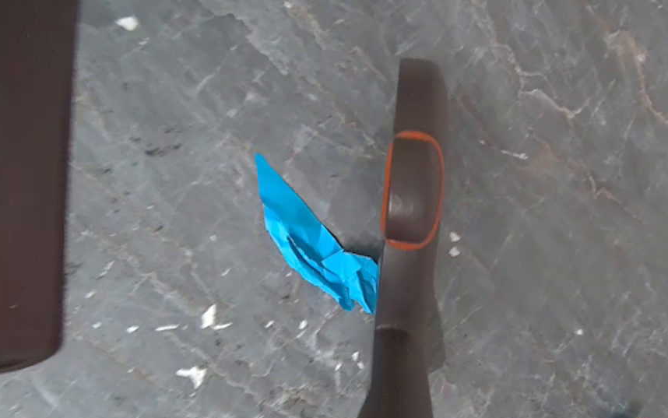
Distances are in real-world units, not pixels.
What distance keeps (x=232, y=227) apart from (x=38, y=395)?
0.096 m

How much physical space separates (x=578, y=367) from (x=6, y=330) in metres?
0.297

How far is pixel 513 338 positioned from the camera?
0.945 feet

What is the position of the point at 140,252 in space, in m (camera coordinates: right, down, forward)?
(-0.077, 0.019, 0.225)

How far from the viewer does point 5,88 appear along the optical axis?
21.2 centimetres

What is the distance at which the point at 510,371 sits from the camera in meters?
0.287

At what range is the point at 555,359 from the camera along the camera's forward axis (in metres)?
0.299

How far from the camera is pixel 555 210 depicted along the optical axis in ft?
0.979

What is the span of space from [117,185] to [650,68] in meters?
0.310

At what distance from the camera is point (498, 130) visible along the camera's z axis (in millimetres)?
284

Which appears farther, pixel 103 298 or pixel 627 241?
pixel 627 241

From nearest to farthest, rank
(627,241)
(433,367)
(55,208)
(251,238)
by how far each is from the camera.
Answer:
1. (55,208)
2. (251,238)
3. (433,367)
4. (627,241)

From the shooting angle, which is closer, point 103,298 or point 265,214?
point 103,298

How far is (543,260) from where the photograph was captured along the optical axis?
295 mm

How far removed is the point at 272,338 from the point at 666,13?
306 mm

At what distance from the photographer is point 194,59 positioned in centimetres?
23.4

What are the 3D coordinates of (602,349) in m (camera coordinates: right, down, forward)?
(0.175, 0.086, 0.312)

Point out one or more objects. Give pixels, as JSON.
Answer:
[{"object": "brush", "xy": [410, 187]}]
